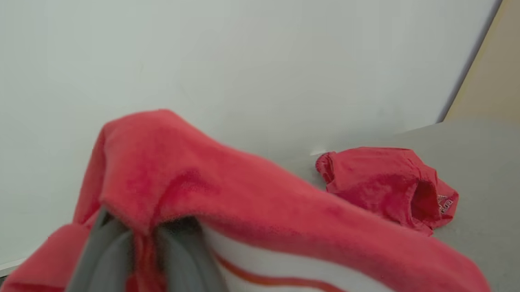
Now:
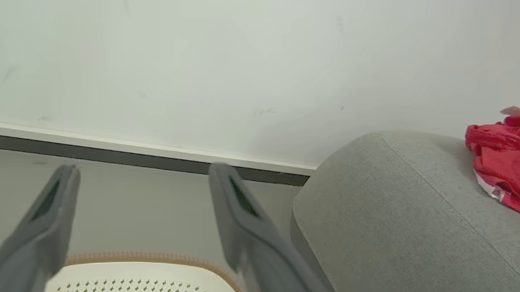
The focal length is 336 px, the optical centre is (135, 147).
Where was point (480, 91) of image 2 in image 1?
[316, 94]
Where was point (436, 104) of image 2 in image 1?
[288, 117]
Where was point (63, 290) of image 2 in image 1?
out of view
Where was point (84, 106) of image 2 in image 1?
out of view
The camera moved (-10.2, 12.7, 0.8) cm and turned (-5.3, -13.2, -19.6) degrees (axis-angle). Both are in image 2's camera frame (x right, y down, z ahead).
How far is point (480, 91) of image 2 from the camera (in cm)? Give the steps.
Same point in image 1: (316, 94)
Lens distortion: too large to triangulate
Depth by eye ≈ 80.1 cm
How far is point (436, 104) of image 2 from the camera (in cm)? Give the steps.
Same point in image 1: (288, 117)
Lens distortion: too large to triangulate
Depth by eye ≈ 82.1 cm
